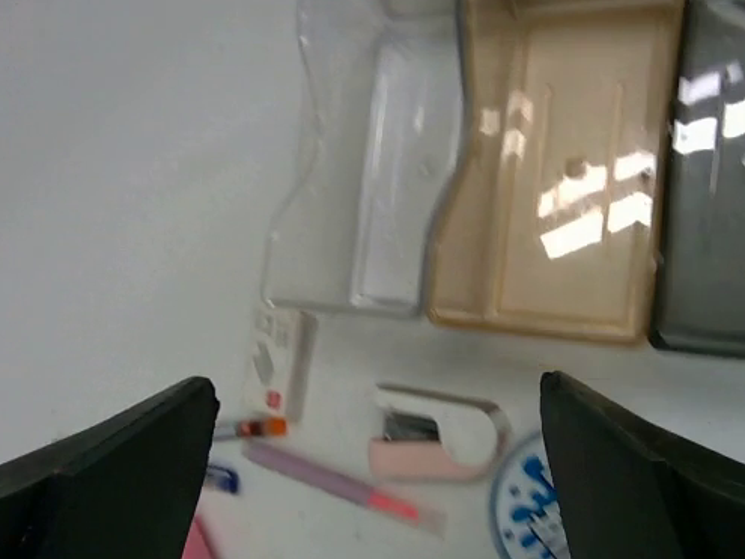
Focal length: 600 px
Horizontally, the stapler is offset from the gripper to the right.
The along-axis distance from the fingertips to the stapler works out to 4.8 cm.
